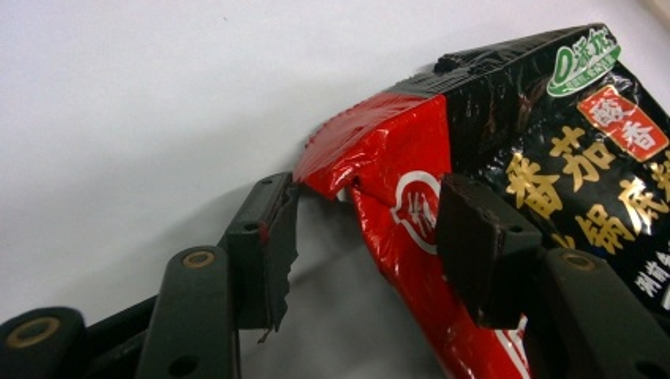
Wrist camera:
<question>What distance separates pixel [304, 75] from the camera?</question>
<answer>13.8 centimeters from the camera.</answer>
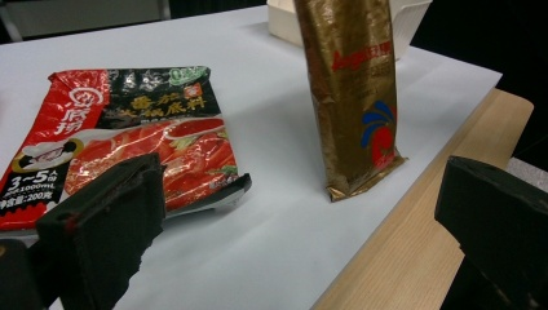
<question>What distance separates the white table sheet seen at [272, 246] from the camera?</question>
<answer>18.3 centimeters from the camera.</answer>
